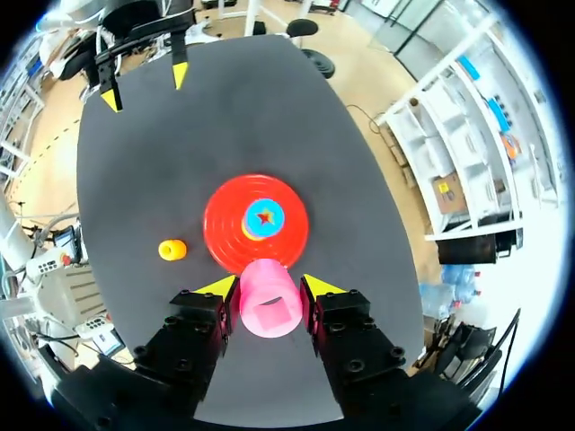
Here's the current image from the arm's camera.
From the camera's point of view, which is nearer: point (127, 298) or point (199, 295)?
Point (199, 295)

